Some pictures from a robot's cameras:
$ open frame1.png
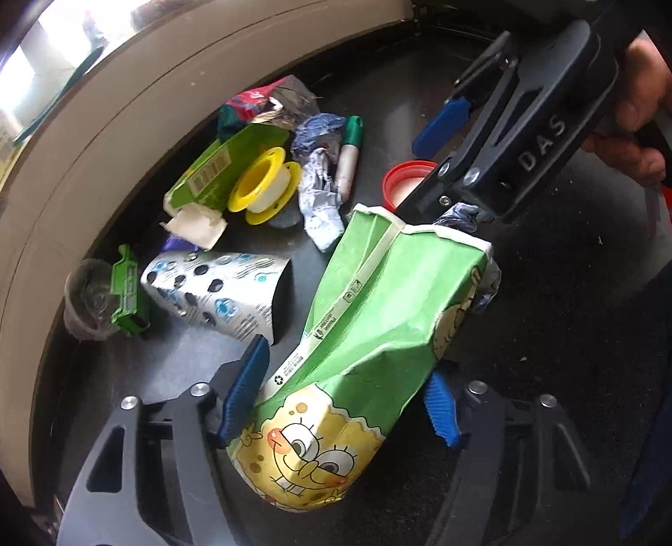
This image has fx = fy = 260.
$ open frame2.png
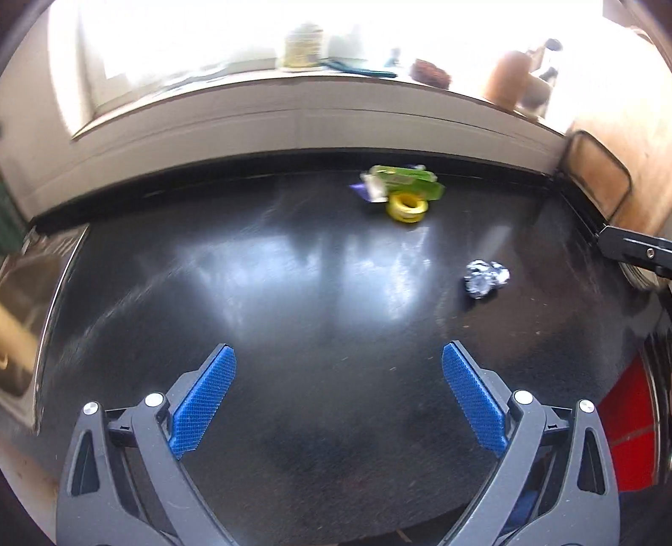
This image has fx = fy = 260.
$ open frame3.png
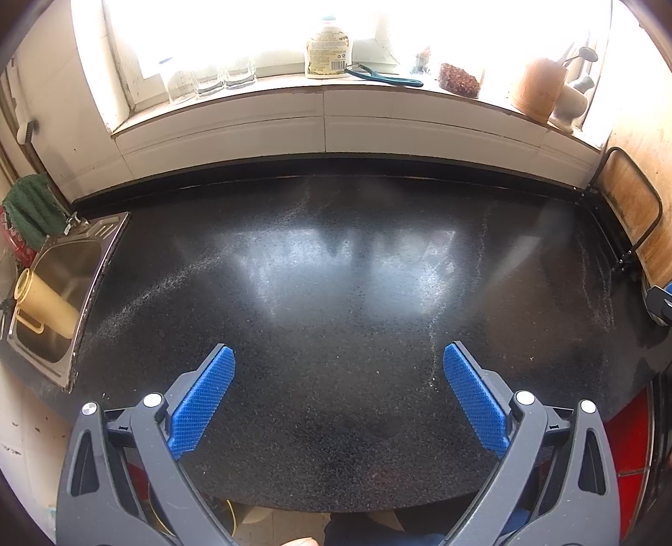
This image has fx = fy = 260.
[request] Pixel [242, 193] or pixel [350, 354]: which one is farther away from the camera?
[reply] Pixel [242, 193]
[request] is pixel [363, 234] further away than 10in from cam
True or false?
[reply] True
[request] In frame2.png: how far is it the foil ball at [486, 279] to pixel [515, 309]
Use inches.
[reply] 3.0in
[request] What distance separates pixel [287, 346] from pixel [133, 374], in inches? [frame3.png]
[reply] 9.1in
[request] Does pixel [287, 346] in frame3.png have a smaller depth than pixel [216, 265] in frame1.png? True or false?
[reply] False
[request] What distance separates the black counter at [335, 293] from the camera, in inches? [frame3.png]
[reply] 12.9in
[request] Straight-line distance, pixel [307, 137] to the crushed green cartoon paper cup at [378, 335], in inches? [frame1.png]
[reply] 5.8in
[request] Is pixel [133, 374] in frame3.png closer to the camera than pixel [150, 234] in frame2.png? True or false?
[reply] True
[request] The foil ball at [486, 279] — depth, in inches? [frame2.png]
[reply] 10.9in
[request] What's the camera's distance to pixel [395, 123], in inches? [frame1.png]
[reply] 8.1in
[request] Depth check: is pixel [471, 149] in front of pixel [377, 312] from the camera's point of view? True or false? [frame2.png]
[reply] False
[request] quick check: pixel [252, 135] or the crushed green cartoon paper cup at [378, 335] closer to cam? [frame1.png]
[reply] The crushed green cartoon paper cup at [378, 335]
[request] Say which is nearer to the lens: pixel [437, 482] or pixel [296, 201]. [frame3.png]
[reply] Pixel [437, 482]
